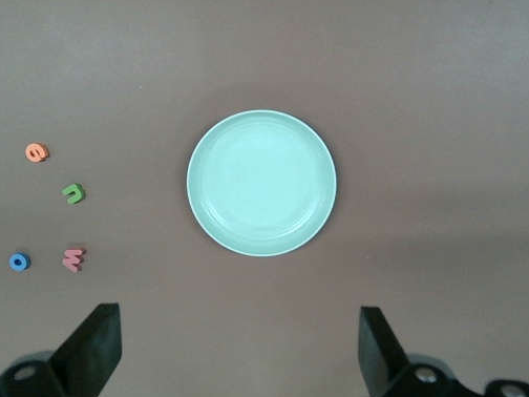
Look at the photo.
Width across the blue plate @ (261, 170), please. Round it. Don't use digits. Twenty centimetres.
